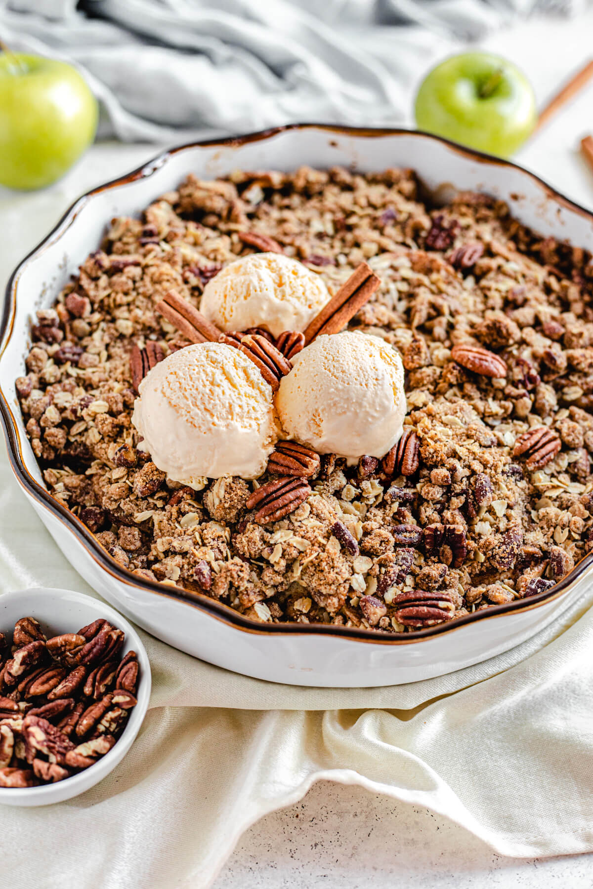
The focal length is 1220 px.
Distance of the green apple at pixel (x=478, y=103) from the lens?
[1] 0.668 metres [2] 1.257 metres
1
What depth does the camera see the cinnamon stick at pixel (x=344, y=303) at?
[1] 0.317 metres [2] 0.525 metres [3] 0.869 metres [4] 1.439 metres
2
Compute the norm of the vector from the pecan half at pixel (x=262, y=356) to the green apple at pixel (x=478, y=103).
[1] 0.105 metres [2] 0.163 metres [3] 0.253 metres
3
